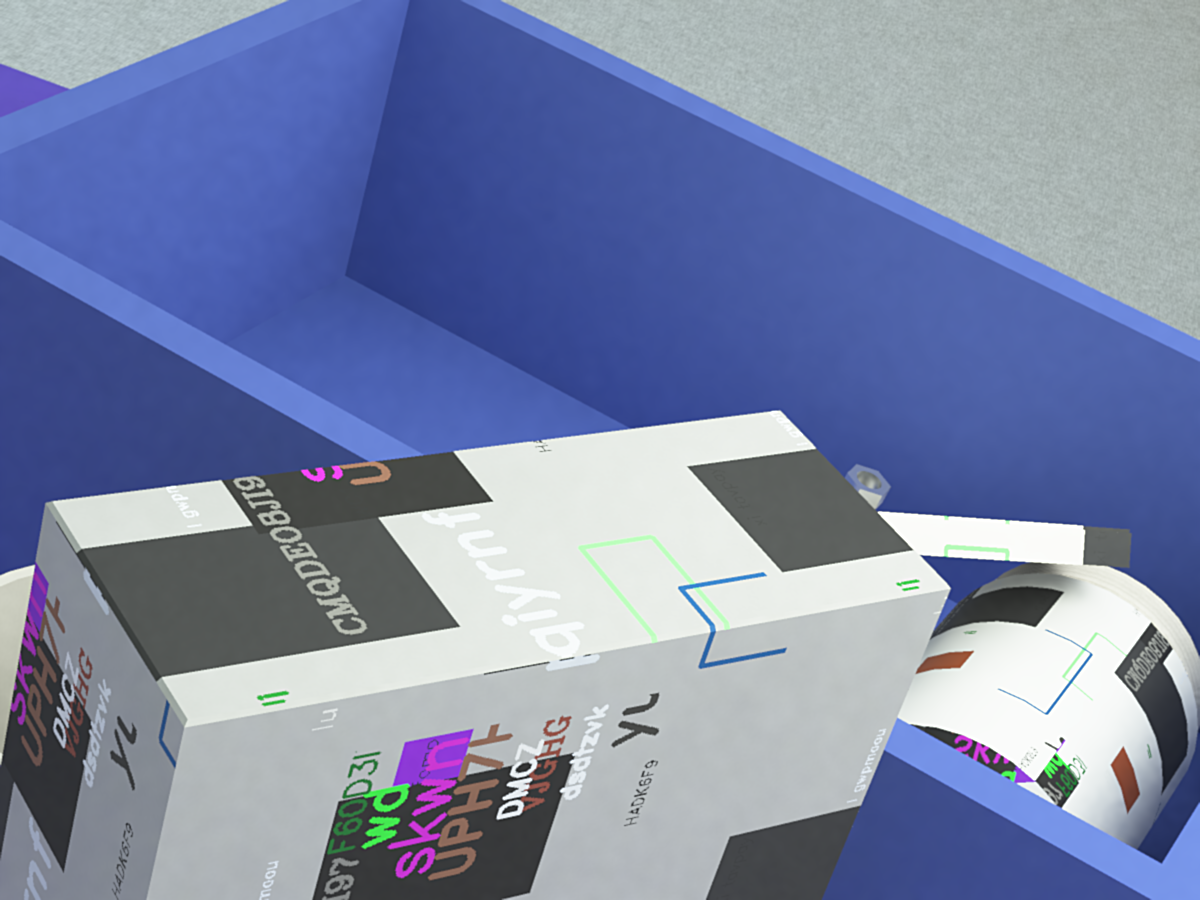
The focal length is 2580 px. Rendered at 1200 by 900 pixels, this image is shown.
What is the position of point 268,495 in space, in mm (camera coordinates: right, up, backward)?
(-58, -8, -453)

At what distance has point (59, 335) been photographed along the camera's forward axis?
652 mm

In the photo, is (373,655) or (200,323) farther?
(200,323)

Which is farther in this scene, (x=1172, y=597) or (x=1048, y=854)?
(x=1172, y=597)

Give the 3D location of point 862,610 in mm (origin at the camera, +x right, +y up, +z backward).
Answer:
(48, -29, -475)

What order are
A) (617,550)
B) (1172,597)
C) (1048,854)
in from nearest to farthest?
(617,550) → (1048,854) → (1172,597)

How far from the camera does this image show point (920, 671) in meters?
0.69

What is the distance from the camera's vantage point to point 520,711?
17.31 inches

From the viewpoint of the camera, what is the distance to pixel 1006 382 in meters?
0.81

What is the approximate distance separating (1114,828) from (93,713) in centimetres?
32.7

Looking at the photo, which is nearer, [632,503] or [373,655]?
[373,655]

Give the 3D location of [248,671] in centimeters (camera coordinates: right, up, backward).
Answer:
(-5.6, -3.5, -41.2)

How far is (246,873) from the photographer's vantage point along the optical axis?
0.43 m

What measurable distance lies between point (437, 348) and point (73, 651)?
46.8 centimetres

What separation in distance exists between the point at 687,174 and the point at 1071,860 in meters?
0.33

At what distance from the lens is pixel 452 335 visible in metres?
0.91

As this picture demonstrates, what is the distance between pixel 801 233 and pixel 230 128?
18.3 centimetres

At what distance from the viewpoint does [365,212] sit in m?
0.90

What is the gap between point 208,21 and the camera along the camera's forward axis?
10.639 ft

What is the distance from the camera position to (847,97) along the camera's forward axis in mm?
3555

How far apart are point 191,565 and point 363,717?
0.04 metres

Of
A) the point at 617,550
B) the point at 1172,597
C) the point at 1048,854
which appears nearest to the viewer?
the point at 617,550

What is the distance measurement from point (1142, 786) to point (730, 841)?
0.728 ft
